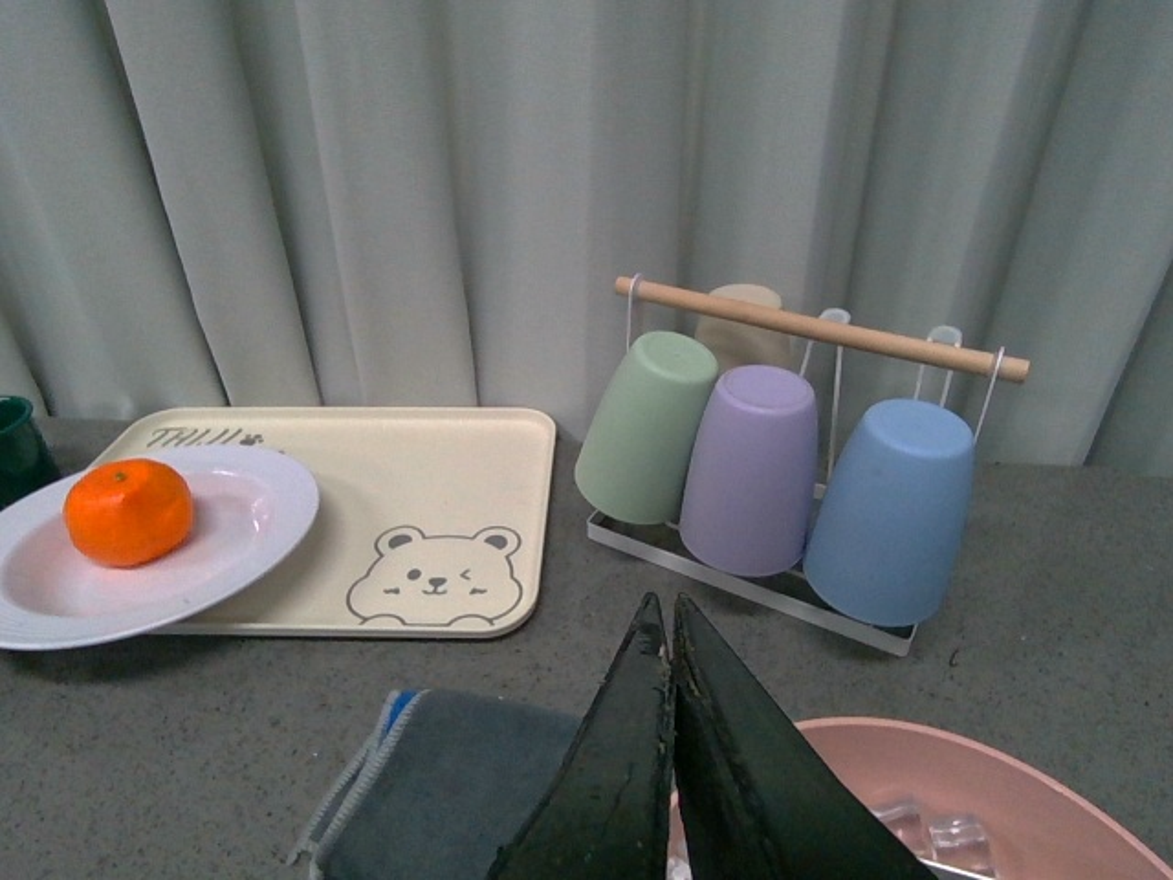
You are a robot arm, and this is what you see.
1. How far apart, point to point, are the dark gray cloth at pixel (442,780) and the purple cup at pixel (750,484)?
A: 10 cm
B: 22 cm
B
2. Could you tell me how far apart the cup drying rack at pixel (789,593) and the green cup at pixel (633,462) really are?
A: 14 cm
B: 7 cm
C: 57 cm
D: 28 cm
A
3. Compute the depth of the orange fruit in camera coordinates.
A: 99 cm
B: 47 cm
B
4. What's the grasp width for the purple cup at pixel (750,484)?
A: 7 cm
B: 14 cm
A
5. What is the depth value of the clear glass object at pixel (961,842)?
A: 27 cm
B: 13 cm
A
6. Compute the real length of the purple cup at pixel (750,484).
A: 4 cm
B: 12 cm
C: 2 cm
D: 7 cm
B
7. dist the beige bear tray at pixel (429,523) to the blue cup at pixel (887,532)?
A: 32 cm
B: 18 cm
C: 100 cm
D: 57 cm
A
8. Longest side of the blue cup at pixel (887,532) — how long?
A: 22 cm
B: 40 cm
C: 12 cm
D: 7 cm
C
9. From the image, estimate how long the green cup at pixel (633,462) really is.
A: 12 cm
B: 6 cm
A
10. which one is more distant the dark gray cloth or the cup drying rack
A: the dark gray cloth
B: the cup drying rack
B
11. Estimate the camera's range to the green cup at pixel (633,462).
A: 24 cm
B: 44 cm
B
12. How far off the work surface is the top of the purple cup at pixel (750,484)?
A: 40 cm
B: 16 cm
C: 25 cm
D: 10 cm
B
